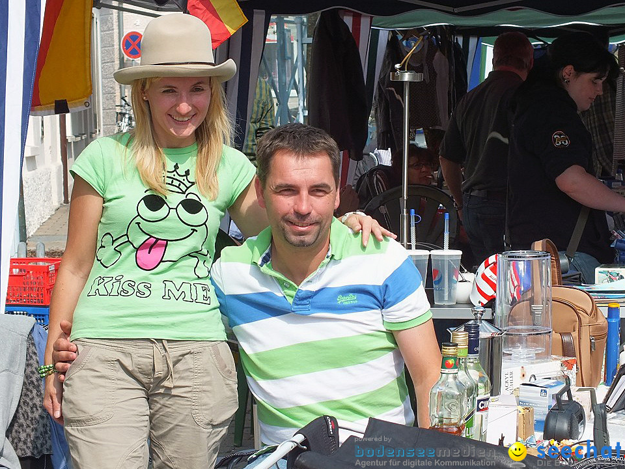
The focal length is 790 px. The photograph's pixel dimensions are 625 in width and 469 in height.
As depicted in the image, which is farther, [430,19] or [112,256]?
[430,19]

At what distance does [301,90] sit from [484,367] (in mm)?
6562

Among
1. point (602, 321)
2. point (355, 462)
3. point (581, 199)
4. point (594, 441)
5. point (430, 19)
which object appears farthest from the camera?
point (430, 19)

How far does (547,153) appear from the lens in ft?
12.2

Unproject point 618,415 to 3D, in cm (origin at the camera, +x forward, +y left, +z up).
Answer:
(207, -79, -47)

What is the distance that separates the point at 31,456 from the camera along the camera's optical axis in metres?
2.73

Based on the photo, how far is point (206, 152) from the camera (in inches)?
94.9

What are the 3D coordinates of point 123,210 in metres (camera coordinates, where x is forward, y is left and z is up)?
(2.27, 0.54, 0.07)

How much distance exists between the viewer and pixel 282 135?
230 cm

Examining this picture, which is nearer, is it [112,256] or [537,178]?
[112,256]

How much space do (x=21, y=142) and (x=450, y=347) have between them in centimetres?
206

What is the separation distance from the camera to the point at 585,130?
3.70 meters

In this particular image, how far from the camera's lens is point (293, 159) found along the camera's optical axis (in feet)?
7.35

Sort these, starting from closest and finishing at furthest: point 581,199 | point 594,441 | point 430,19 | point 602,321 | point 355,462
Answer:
point 355,462, point 594,441, point 602,321, point 581,199, point 430,19

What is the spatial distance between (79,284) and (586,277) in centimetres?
238

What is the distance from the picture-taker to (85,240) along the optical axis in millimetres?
2320

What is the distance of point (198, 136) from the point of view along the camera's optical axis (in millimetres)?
2463

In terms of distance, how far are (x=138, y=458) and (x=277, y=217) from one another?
0.78 m

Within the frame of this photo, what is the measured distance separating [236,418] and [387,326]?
1968mm

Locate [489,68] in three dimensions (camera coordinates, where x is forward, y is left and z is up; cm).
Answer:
(880, -195, 183)

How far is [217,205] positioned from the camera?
238 cm

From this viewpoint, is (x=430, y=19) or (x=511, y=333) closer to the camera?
(x=511, y=333)

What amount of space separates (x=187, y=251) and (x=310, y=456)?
974 millimetres
